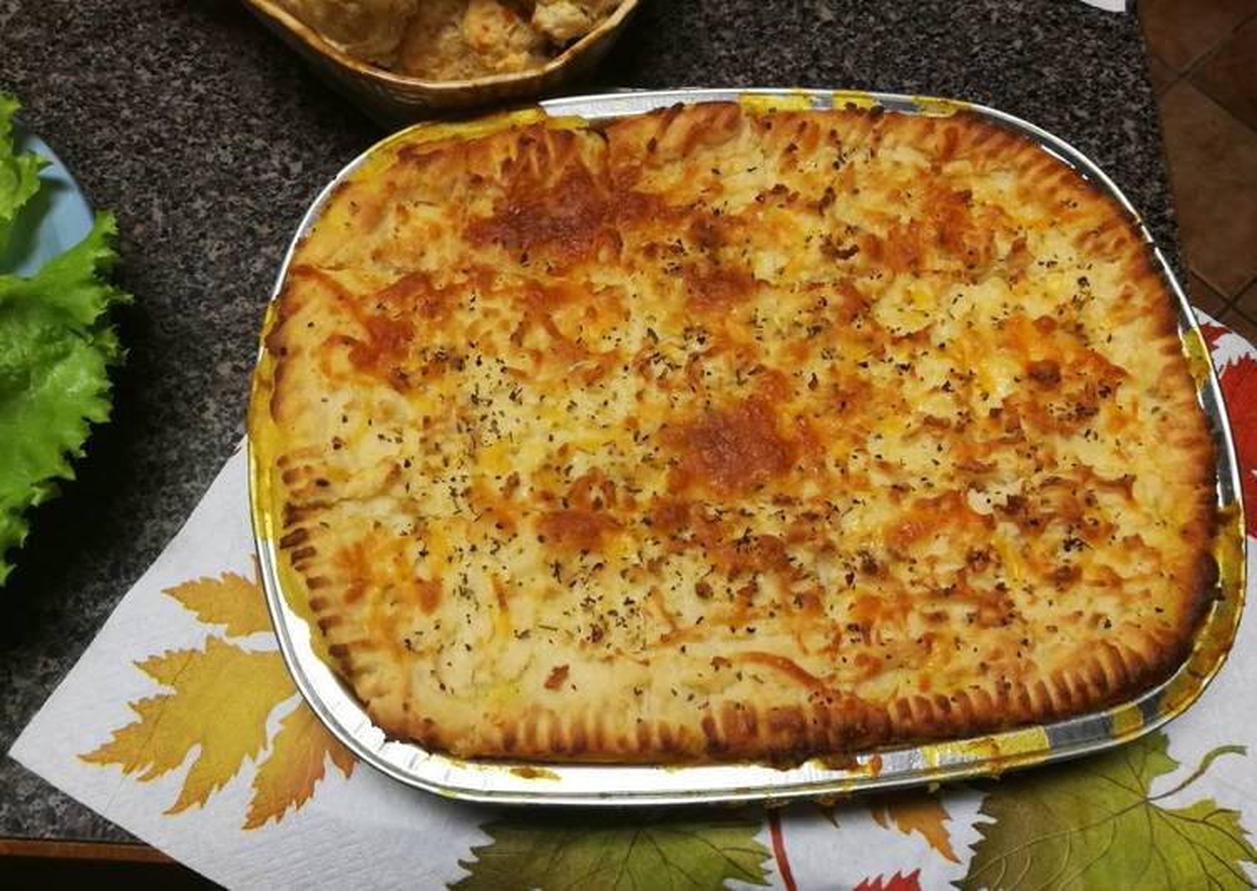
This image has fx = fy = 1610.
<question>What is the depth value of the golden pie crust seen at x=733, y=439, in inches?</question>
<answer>20.5 in.</answer>
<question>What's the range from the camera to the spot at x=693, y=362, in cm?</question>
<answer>53.0 cm.</answer>
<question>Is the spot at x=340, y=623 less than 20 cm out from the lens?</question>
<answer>Nope.</answer>
